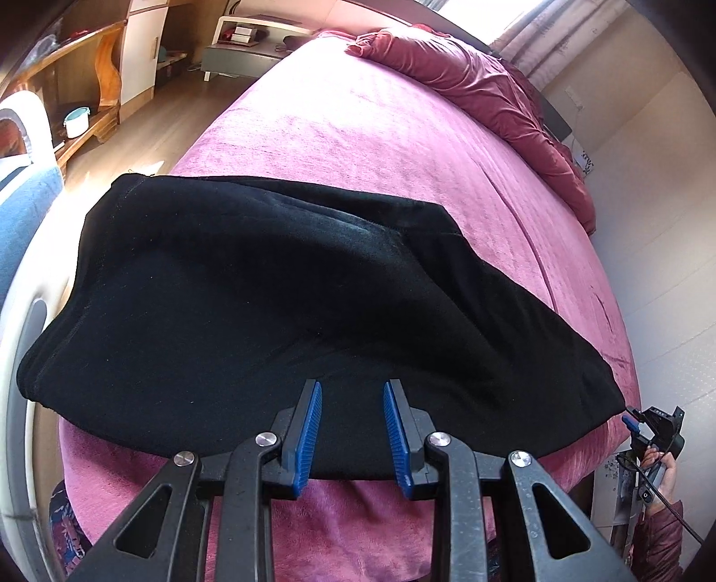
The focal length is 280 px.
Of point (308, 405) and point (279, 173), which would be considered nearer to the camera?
point (308, 405)

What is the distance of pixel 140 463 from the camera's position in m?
0.102

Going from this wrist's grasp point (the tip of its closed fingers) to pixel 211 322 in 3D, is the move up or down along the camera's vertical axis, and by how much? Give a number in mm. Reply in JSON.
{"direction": "up", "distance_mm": 29}

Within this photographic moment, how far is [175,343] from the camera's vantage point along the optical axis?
133mm

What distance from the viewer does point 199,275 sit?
14.9 cm

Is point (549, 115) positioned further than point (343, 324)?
Yes

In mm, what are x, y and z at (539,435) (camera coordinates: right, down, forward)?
(207, 137, 230)

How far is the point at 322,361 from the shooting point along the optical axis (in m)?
0.171

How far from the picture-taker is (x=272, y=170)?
24.3 centimetres

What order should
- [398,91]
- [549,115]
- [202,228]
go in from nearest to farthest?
[202,228]
[398,91]
[549,115]

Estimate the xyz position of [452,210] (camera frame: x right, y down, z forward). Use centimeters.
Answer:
(13.4, -13.6, 33.5)

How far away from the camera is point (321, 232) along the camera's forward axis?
18.4 centimetres

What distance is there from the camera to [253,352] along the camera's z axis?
0.153 metres

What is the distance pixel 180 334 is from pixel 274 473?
10.8cm

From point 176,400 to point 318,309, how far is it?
0.104m

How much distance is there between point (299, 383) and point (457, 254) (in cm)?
18.2

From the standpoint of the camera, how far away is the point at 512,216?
1.430 feet

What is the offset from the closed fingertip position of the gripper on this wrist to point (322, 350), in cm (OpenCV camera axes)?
(-1.8, -1.0, 4.3)

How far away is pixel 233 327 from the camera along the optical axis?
0.498ft

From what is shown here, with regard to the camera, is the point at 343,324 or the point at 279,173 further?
the point at 279,173

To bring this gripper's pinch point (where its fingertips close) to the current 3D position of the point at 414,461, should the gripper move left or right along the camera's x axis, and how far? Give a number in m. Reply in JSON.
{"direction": "right", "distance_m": 0.019}

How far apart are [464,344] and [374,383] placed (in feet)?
0.283

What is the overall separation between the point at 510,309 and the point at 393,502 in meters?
0.220

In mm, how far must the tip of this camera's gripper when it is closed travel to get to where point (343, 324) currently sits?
59

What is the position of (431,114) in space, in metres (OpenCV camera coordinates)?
(0.198, -0.494, 0.537)

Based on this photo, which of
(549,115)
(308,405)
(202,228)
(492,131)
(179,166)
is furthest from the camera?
(549,115)

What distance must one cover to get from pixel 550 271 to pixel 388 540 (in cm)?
52.0
